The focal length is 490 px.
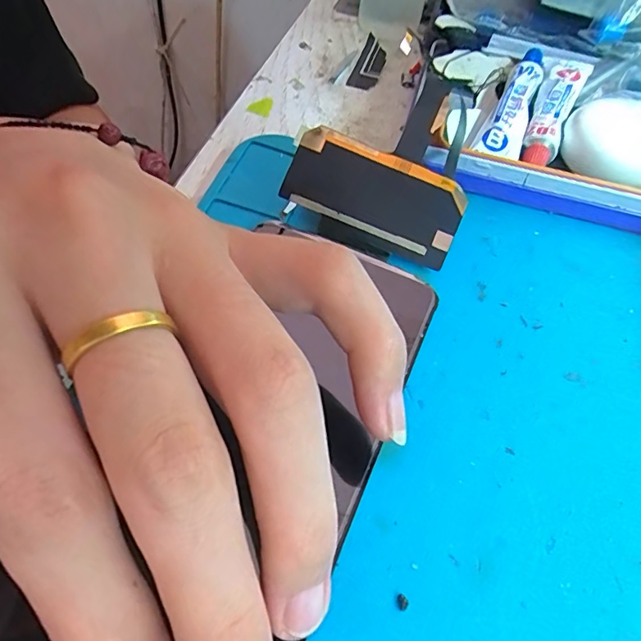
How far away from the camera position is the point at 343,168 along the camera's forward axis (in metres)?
0.180

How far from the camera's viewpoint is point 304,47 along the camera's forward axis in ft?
0.900

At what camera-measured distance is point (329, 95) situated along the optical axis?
0.246m

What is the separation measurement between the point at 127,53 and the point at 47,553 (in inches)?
29.77

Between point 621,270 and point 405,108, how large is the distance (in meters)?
0.125

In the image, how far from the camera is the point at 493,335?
164 millimetres

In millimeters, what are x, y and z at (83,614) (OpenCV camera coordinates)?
(-41, 51, 85)

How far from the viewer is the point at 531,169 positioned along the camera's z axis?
7.65 inches

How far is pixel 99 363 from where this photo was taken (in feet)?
0.276

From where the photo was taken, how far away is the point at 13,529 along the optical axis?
8.0cm

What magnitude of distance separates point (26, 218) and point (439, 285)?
0.127 m

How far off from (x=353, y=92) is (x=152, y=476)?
0.743 feet

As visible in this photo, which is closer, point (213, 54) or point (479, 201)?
point (479, 201)

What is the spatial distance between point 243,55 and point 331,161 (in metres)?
0.570

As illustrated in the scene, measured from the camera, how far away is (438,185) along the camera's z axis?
18.1cm

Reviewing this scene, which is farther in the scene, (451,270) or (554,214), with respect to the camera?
(554,214)

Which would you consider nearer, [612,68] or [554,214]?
[554,214]

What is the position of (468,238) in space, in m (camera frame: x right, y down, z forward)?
(0.057, -0.031, 0.186)

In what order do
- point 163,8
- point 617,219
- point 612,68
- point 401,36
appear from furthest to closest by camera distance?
1. point 163,8
2. point 401,36
3. point 612,68
4. point 617,219

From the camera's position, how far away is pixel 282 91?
244 mm

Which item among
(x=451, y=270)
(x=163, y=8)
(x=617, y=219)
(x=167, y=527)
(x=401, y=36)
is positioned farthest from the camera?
(x=163, y=8)

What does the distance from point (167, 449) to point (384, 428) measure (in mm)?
52

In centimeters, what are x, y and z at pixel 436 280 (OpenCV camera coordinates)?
(4.1, -1.4, 17.3)
